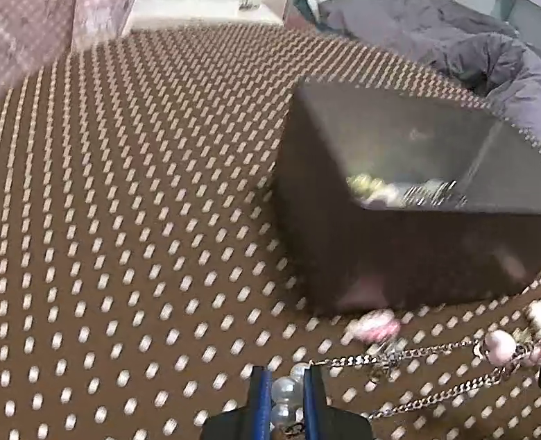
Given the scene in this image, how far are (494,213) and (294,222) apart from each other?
0.300ft

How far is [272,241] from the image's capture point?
0.695 ft

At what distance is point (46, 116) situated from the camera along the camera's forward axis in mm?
258

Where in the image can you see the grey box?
[422,205]

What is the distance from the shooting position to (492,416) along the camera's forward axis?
159 mm

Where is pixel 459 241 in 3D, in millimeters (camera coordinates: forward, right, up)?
(163, 77, -7)

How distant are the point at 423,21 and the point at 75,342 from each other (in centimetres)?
160.5

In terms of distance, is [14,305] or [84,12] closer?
[14,305]

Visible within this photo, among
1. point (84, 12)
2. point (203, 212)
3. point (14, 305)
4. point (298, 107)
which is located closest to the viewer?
point (14, 305)

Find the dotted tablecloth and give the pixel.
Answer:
(75, 261)

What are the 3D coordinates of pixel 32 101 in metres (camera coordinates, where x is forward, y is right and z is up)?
(0.269, -0.172, 0.090)

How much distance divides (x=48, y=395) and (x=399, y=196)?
0.699 ft

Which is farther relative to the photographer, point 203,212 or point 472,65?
point 472,65

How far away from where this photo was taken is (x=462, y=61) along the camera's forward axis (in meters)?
1.17

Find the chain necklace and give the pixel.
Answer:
[422, 361]

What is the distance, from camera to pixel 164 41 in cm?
37.5

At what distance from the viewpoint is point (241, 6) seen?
156.3 centimetres

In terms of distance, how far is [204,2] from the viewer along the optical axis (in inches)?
61.10

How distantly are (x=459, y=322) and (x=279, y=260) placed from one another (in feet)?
0.31

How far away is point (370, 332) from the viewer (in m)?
0.18
